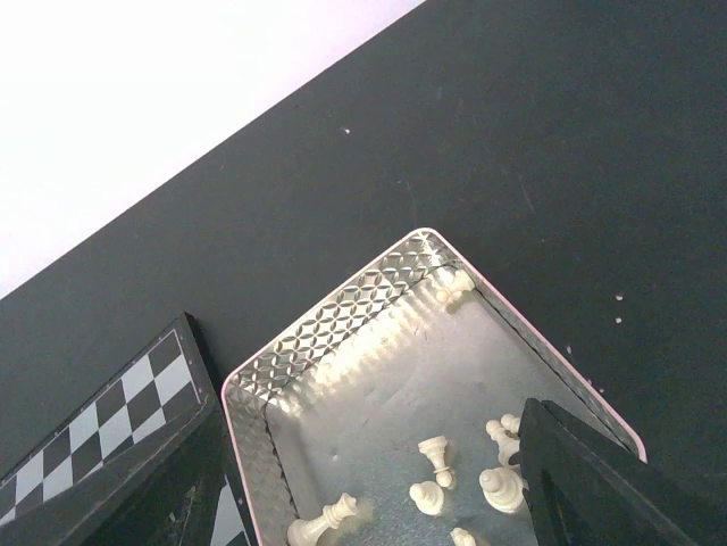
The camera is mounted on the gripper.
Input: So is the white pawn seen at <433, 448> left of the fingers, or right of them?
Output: Easy: right.
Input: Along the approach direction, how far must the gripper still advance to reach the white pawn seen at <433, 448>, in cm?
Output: Looks like 10.1 cm.
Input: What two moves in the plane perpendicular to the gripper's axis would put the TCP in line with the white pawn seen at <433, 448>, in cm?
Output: You'd move 3.5 cm to the right and 11.5 cm down.
